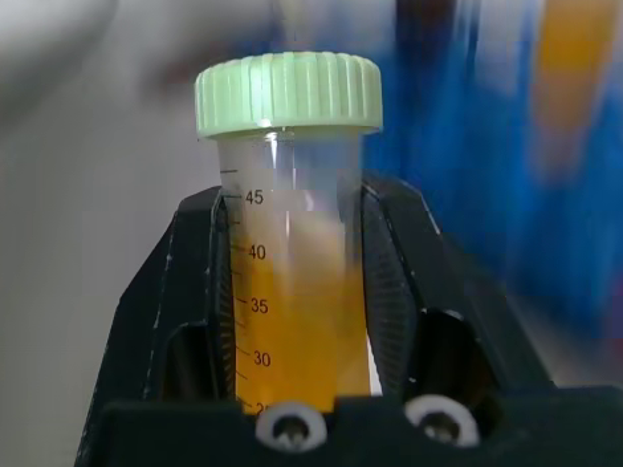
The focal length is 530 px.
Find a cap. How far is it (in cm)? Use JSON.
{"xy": [288, 89], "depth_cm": 8.3}
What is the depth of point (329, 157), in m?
0.088
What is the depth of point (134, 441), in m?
0.055
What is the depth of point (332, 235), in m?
0.090
